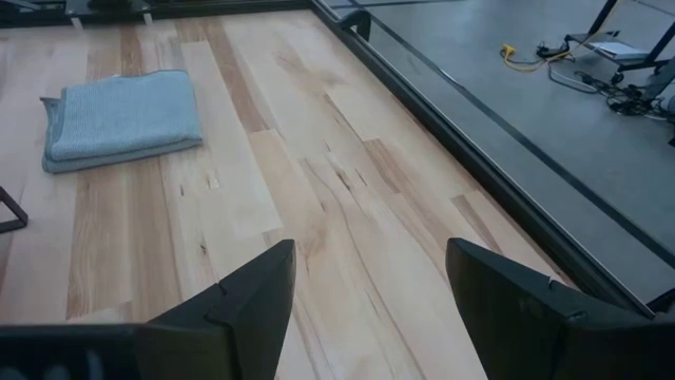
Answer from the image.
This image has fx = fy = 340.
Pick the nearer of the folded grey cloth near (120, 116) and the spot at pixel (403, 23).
folded grey cloth near (120, 116)
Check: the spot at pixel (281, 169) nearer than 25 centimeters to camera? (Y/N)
N
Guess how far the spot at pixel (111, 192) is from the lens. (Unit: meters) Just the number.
0.335
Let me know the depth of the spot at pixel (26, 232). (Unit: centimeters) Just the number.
29.5
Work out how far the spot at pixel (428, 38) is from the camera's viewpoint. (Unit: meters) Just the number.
2.893
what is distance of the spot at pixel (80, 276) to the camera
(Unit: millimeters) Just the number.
273
